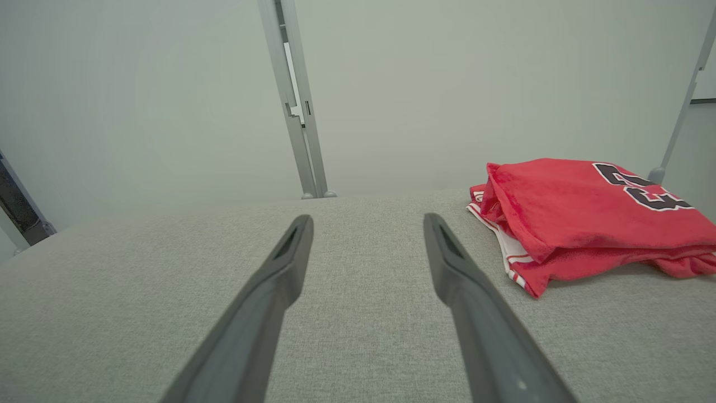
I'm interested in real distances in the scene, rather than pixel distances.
A straight line from pixel <273, 308> to pixel <404, 387> would be 173 mm long.
Pixel <521, 103> has a depth from the camera of 689 mm.
Between pixel <507, 68> and pixel <404, 387>, the one closer to the camera is pixel <404, 387>.
Checking pixel <88, 148> against pixel <438, 361>, the one with less depth is pixel <438, 361>.
Pixel <273, 308> appears at a camera distance of 73 mm.
